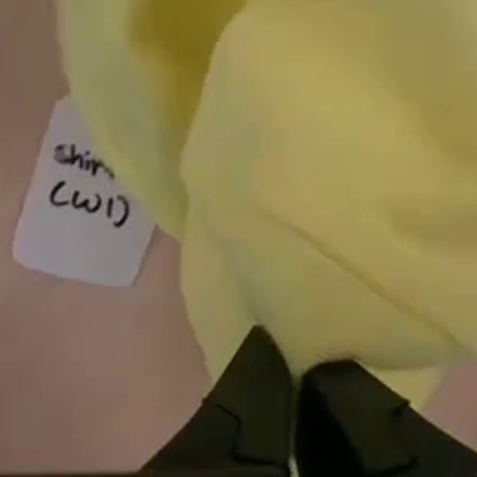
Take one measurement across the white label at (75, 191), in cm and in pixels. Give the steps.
Actual span ~ 3.1 cm
Opposite edges: (33, 178), (144, 213)
Span in pixels = sqrt((144 - 33)**2 + (213 - 178)**2) = 116 px
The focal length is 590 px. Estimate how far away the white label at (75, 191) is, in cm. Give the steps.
Distance from the camera = focal length * actual span / span in pixels = 590 * 3.1 / 116 = 15.8 cm
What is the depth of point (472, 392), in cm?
21.5
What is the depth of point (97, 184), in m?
0.160
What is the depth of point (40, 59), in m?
0.146
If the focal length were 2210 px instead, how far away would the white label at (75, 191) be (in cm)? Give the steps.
Distance from the camera = focal length * actual span / span in pixels = 2210 * 3.1 / 116 = 59.1 cm
